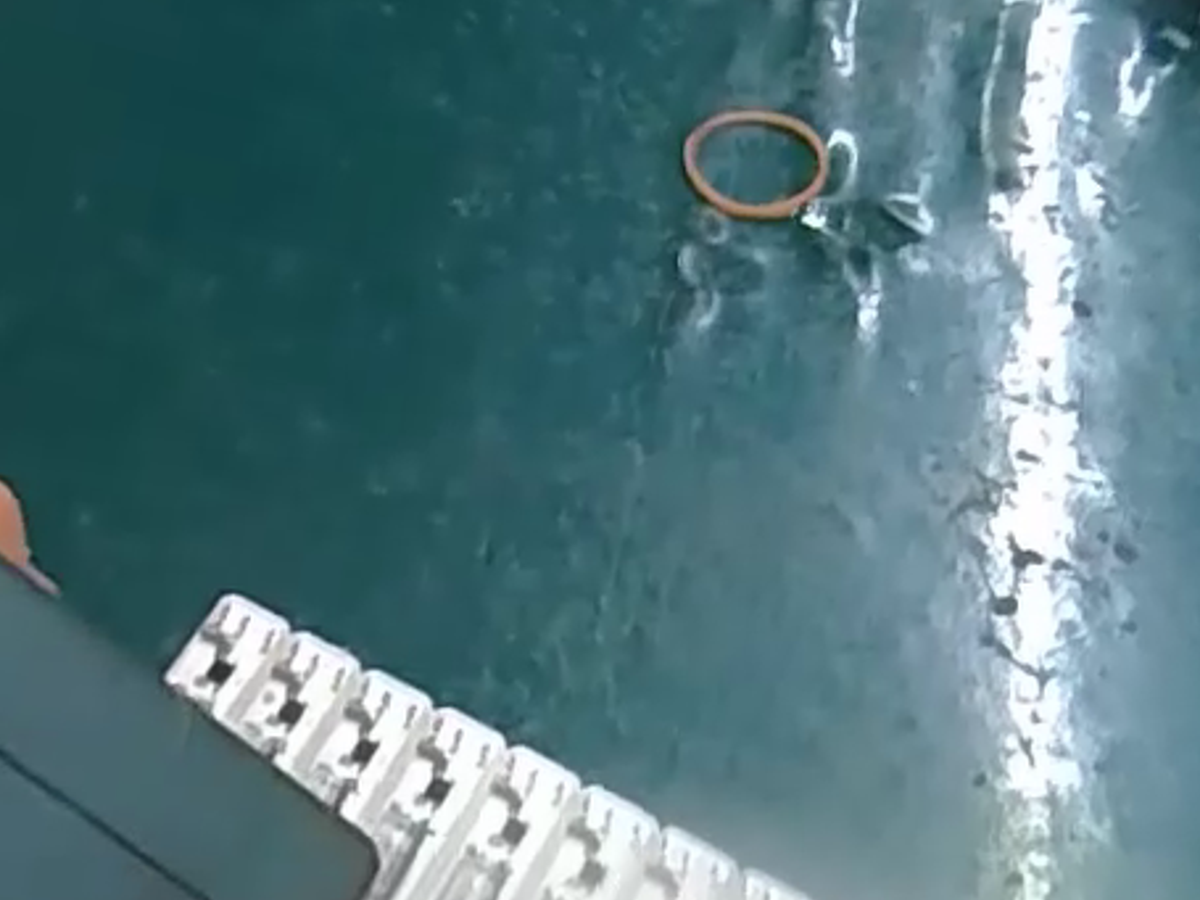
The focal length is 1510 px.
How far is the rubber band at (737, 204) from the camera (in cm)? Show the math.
Edges: (681, 165), (829, 165)
Actual size ≈ 3.3 cm
Size in pixels = 829 − 681 = 148 px
Distance from the camera = focal length × actual size ÷ size in pixels = 1510 × 3.3 ÷ 148 = 33.7 cm
